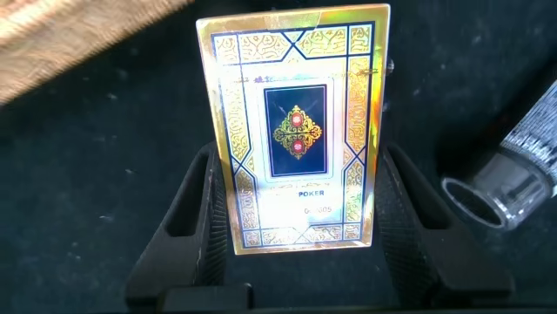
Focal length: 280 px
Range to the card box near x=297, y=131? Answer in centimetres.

I'd say 9.3 cm.

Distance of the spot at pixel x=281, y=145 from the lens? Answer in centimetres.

9.5 cm, roughly.

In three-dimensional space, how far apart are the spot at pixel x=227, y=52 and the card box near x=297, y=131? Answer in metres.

Estimated: 0.032 m.

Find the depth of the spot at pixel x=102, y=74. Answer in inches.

It's 7.0 in away.

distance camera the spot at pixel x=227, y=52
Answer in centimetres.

Around 8.2 cm.

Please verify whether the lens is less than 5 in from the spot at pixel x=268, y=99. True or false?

true

